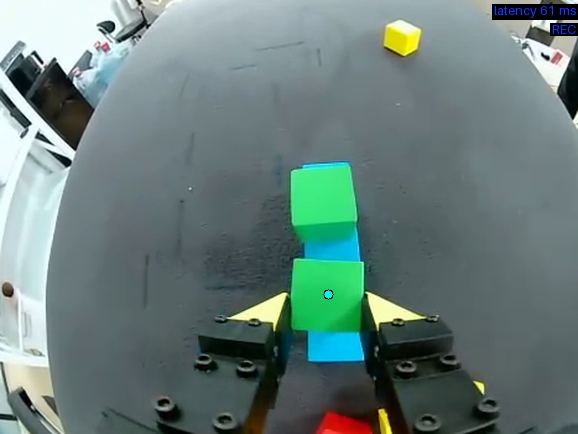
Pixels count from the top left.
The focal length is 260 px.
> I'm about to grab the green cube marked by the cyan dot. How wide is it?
About 1.2in
